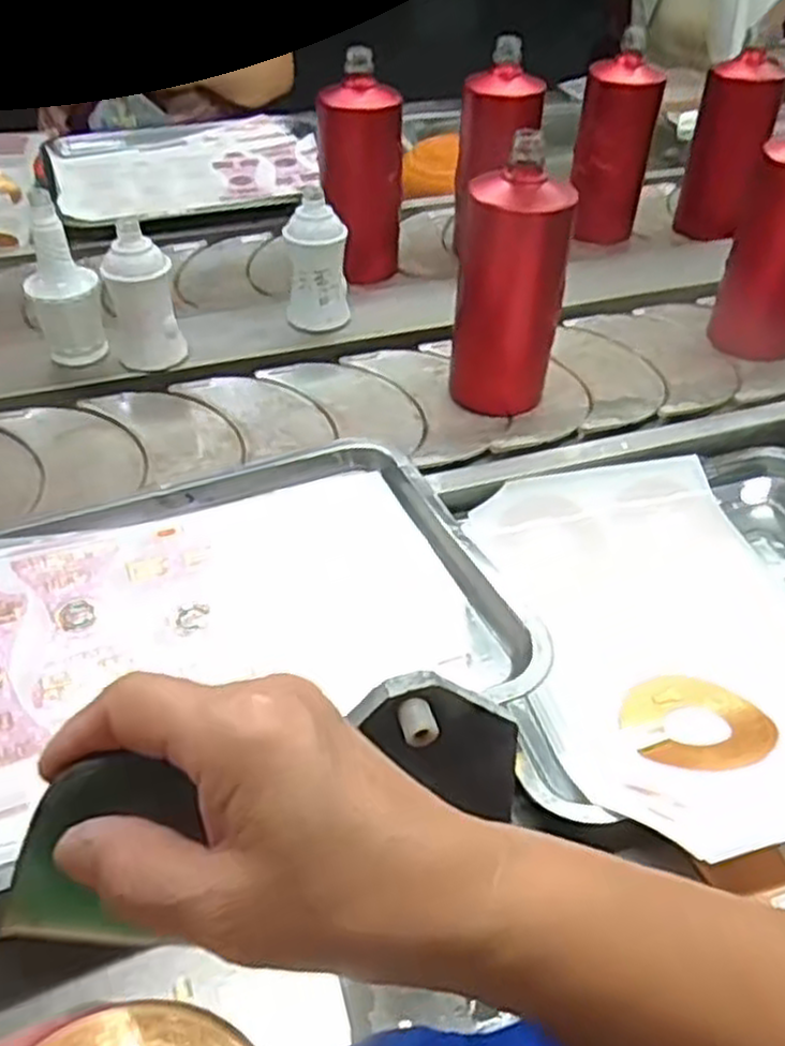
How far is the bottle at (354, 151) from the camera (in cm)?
85.1
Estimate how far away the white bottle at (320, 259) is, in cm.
76.0
